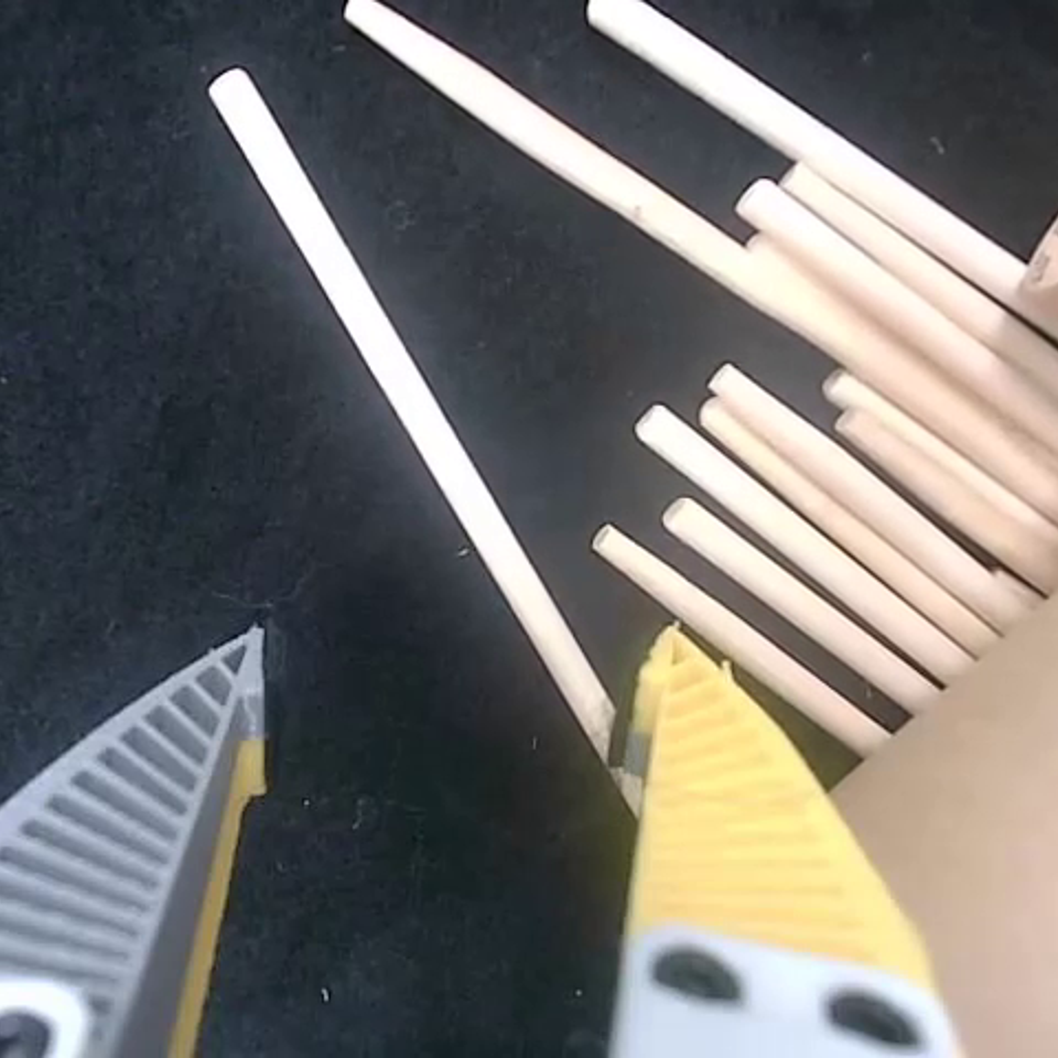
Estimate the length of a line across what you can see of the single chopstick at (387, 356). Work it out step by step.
Actual size ~ 11.0 cm
Edge pixels: (222, 74), (609, 736)
Size in the image = sqrt((609 - 222)**2 + (736 - 74)**2) = 767 px
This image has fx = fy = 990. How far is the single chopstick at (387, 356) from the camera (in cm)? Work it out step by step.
Distance from the camera = focal length * actual size / size in the image = 990 * 11.0 / 767 = 14.2 cm
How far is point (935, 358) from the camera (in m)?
0.145
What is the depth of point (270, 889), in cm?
14.8
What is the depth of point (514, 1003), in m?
0.151
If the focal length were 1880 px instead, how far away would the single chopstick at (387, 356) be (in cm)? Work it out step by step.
Distance from the camera = focal length * actual size / size in the image = 1880 * 11.0 / 767 = 27.0 cm
